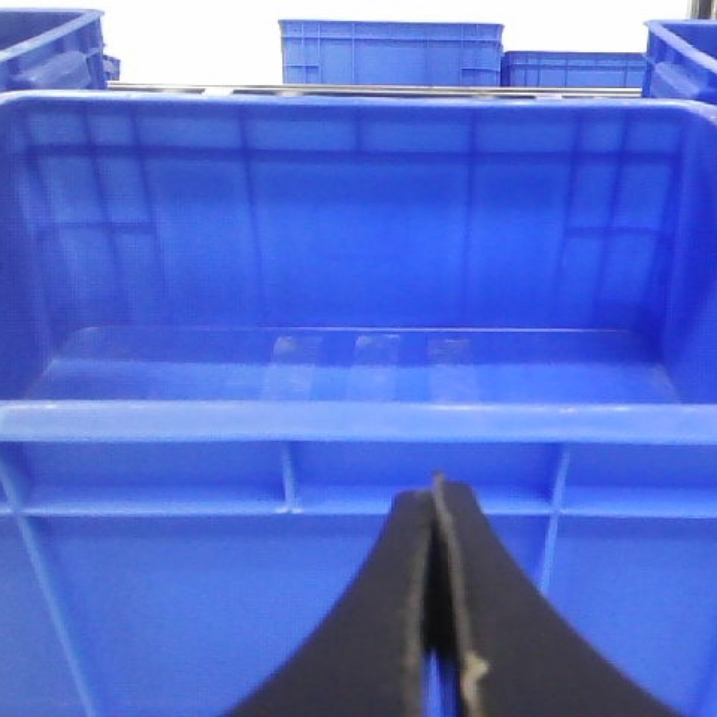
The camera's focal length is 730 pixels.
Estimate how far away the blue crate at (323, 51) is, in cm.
114.9
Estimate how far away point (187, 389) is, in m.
0.44
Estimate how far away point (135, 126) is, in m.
0.42
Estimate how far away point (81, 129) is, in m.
0.43
